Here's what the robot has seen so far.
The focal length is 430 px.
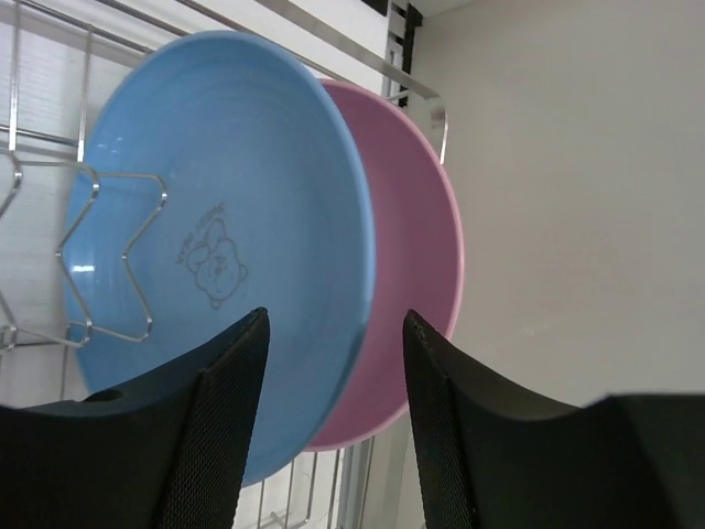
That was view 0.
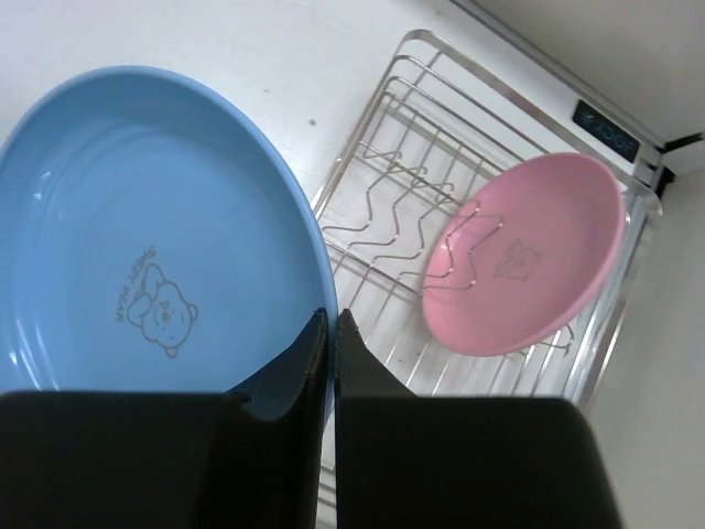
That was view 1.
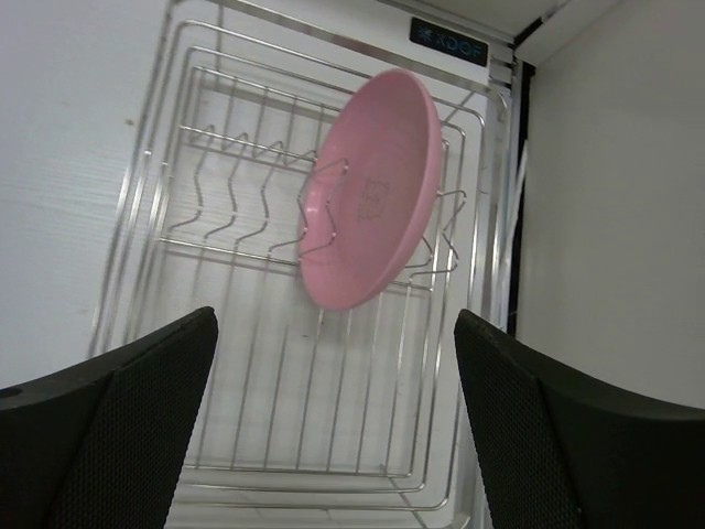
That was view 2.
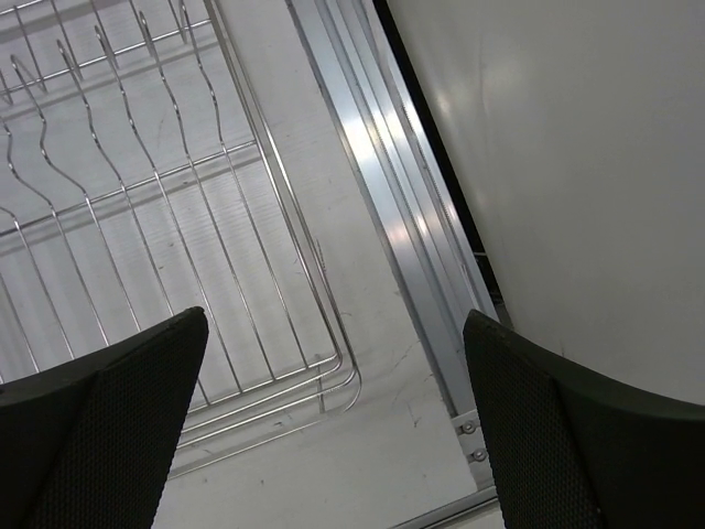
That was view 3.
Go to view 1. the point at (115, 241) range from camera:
0.198 meters
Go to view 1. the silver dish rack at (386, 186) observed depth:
0.461 meters
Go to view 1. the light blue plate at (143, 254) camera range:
0.194 meters
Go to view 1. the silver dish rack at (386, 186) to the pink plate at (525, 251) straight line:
0.161 meters
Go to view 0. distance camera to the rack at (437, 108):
0.323 meters
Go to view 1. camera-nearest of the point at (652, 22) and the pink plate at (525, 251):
The pink plate at (525, 251)
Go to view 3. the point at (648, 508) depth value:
0.061 meters
